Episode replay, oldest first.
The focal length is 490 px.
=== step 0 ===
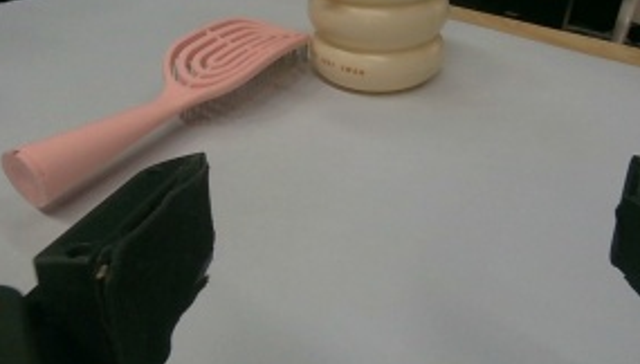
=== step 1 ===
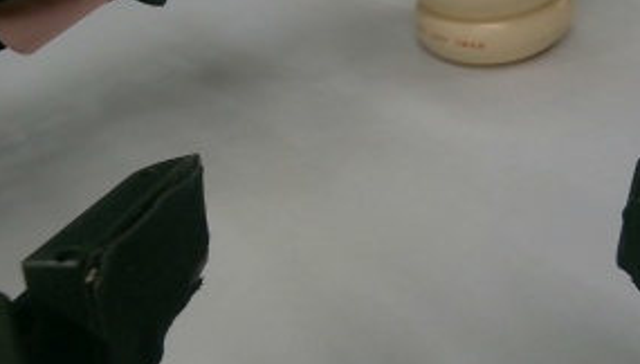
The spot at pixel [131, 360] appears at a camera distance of 7.2cm.
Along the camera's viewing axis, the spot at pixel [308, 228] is 24.1cm out.
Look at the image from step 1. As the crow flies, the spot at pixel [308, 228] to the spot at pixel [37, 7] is 18.8cm.
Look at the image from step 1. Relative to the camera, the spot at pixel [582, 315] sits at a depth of 17.5cm.
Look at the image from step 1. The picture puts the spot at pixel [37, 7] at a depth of 26.9cm.
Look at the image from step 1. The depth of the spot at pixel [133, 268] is 7.2cm.
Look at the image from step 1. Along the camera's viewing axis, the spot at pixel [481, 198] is 22.6cm out.
